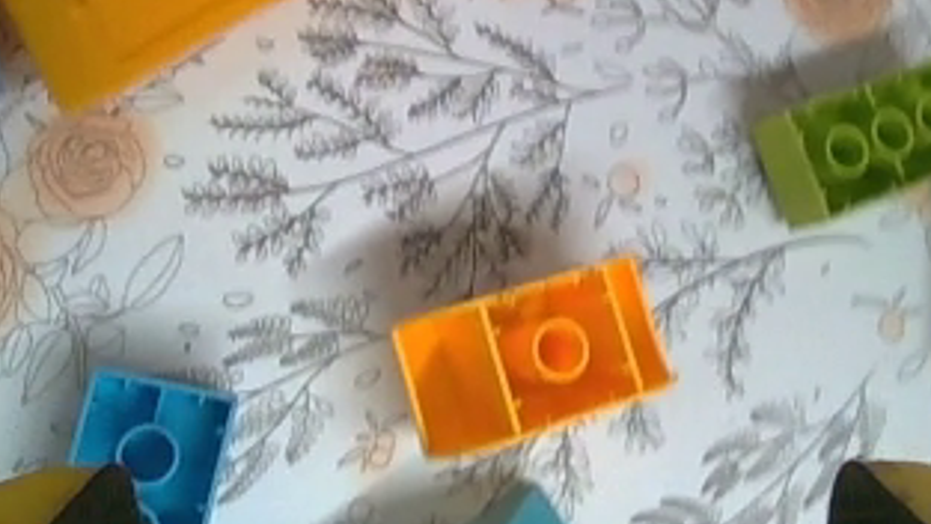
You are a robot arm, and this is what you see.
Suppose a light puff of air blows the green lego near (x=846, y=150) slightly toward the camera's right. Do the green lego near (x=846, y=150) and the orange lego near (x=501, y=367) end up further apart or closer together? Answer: further apart
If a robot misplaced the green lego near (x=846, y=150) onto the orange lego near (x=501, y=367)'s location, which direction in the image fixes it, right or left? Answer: right
